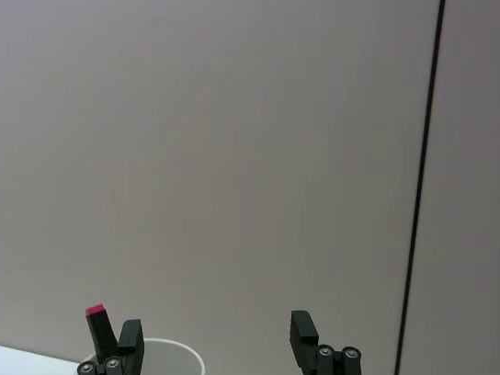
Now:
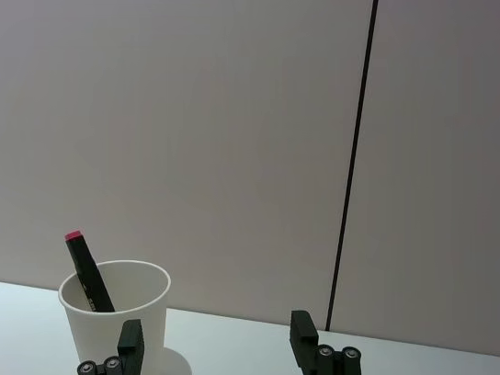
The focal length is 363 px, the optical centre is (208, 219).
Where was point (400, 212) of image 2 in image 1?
[476, 289]
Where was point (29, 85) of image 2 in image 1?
[62, 144]
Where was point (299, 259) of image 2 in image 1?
[351, 340]
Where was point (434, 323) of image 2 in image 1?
out of view
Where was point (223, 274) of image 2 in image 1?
[262, 353]
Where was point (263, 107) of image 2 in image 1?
[309, 168]
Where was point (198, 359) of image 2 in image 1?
out of view
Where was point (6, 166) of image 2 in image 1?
[33, 226]
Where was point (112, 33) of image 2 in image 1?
[149, 93]
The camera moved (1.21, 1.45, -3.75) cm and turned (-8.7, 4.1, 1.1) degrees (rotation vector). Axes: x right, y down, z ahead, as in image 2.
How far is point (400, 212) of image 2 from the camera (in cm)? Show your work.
In image 1: (476, 289)
Lens distortion: small
Corrected for the turn = (476, 289) rotated by (8.7, -4.1, -1.1) degrees = (435, 226)
Parallax in x = 435 - 400 = 35 px
Pixels from centre = 435 - 208 = 227 px
Depth = (focal length × move right - pixels from centre × move ahead) / parallax = (363 × 1.21 - 227 × (-3.75)) / 35 = (439.23 - (-851.25)) / 35 = 1290.48 / 35 = 36.9 cm
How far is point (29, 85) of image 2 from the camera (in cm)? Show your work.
In image 1: (62, 144)
Lens distortion: small
Corrected for the turn = (62, 144) rotated by (8.7, -4.1, -1.1) degrees = (21, 84)
Parallax in x = 21 - 29 = -8 px, too small to triangulate
Estimated depth ≈ 39.9 cm
